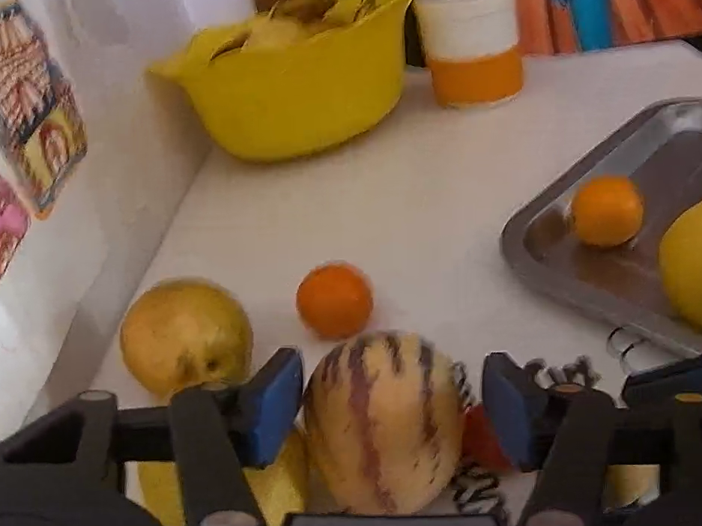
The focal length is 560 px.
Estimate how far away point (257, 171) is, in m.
0.42
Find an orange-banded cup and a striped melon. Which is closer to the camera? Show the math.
Orange-banded cup: pixel (468, 26), depth ≈ 39.8 cm
Striped melon: pixel (380, 401), depth ≈ 13.8 cm
Comparison: 13.8 < 39.8
Answer: striped melon
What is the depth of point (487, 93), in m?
0.43
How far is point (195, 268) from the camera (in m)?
0.31
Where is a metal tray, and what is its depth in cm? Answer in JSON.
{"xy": [685, 151], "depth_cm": 30.3}
